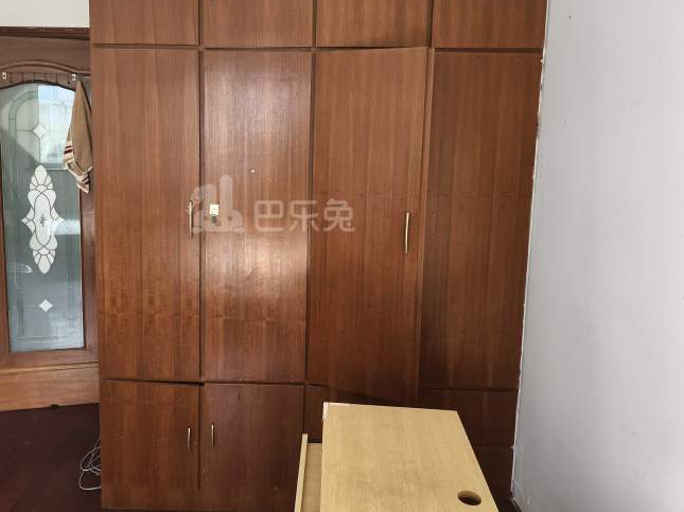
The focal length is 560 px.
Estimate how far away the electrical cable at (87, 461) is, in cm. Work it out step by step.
Opposite edges: (96, 440), (96, 491)
True size ~ 23.7 cm
Apparent size = 491 - 440 = 51 px
Distance = focal length * true size / apparent size = 560 * 23.7 / 51 = 260.2 cm
